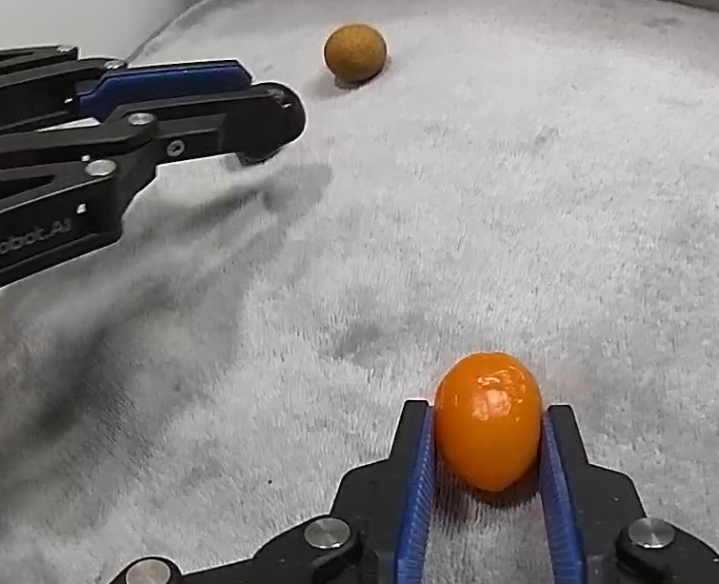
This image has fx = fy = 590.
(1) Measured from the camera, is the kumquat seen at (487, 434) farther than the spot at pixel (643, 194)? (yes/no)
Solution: no
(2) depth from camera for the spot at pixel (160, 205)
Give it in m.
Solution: 0.240 meters
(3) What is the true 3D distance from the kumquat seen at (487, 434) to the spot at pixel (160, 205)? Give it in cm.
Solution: 18.2 centimeters
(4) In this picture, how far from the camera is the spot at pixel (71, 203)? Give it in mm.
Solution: 119 millimeters
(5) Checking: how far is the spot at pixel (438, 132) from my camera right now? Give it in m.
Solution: 0.206 meters
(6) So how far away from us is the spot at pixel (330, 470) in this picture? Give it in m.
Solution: 0.139 meters
